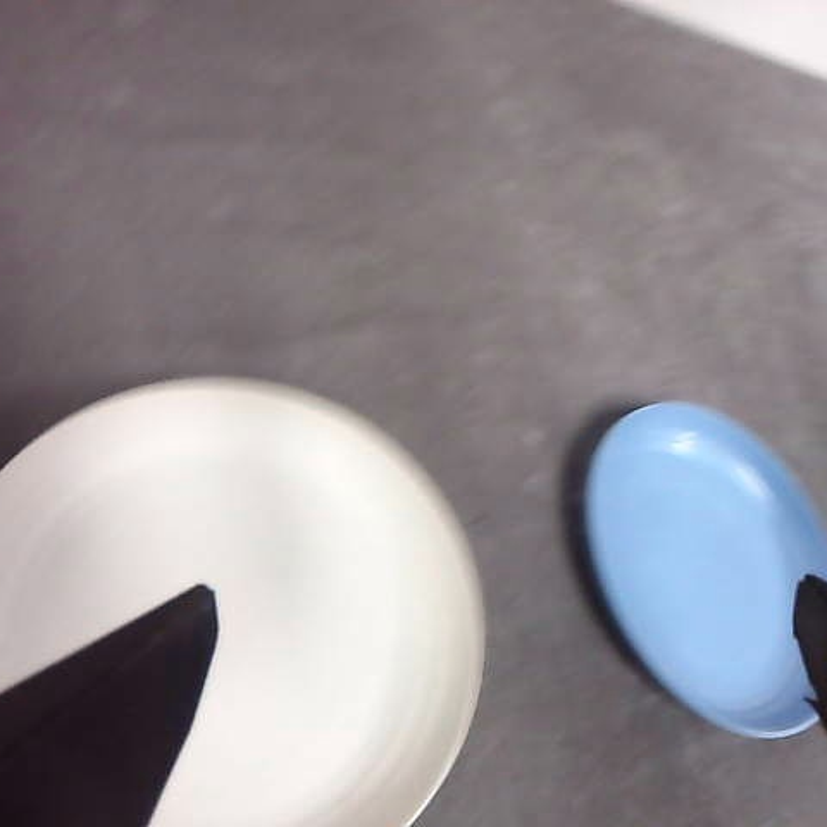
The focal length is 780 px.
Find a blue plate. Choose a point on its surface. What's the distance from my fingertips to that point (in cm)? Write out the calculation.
Where the fingertips would meet: pixel (515, 602), depth ≈ 12.3 cm
Blue plate: pixel (703, 560), depth ≈ 47.6 cm
Ahead = object depth - fingertip depth = 47.6 - 12.3 = 35.3 cm
Right of the fingertips ≈ 11.7 cm
Down from the fingertips ≈ 6.0 cm
Straight-line distance = √(ahead² + right² + down²) = √(35.3² + 11.7² + 6.0²) = 37.7 cm
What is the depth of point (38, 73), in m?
0.391
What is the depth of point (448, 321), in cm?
46.4
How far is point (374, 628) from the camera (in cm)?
35.2
